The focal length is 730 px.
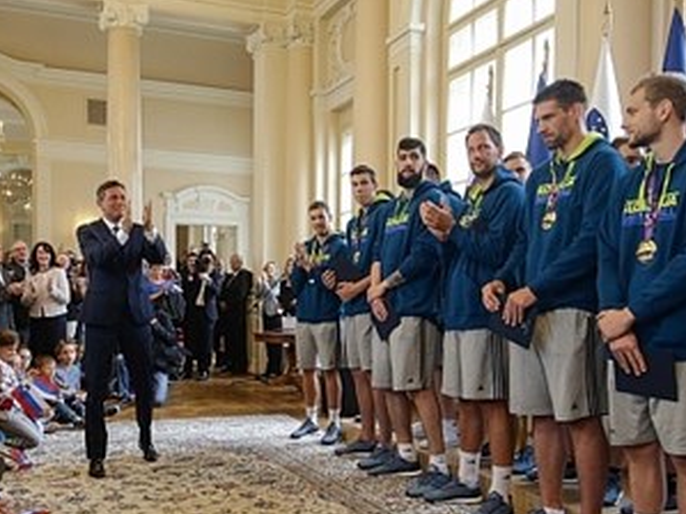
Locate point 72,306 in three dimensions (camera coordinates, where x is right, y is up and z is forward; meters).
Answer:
(-3.01, -0.56, 7.89)

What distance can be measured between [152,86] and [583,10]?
9251 millimetres

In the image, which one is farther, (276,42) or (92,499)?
(276,42)

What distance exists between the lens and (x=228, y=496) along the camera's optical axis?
11.5 feet

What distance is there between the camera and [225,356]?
34.1 feet

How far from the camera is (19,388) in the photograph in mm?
5012

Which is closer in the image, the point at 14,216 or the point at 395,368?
the point at 395,368

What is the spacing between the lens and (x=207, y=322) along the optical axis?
9.51 m

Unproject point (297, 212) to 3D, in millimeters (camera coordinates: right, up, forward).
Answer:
(-671, 588, 10322)

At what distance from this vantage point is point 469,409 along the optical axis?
3504 mm

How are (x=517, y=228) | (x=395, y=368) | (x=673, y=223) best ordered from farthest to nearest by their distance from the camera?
1. (x=395, y=368)
2. (x=517, y=228)
3. (x=673, y=223)

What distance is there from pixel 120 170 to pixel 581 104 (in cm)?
803

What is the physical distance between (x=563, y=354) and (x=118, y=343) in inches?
99.6

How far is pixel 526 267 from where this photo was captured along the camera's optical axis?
9.89 feet

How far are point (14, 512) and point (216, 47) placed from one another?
1166 cm

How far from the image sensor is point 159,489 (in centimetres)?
360

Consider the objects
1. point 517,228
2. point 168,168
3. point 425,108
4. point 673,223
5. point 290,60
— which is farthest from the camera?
point 168,168

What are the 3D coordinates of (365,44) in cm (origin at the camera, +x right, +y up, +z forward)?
(22, 235, 863)

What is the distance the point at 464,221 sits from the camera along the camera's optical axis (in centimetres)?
340

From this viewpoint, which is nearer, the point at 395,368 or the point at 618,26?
the point at 395,368

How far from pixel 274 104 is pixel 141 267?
22.8ft

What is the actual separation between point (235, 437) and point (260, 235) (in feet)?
19.5

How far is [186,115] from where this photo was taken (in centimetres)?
1343
